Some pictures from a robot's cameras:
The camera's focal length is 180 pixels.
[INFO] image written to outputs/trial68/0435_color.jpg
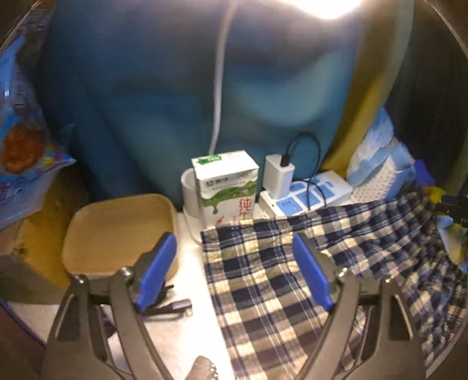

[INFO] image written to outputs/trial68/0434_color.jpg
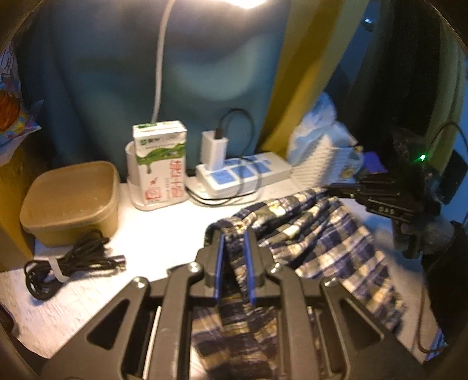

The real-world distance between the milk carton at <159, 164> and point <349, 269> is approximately 26.4 cm.
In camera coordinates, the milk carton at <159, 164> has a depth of 21.1 cm.
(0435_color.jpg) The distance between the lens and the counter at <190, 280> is 19.9 cm.
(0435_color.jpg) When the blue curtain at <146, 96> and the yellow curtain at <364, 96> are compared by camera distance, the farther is the yellow curtain.
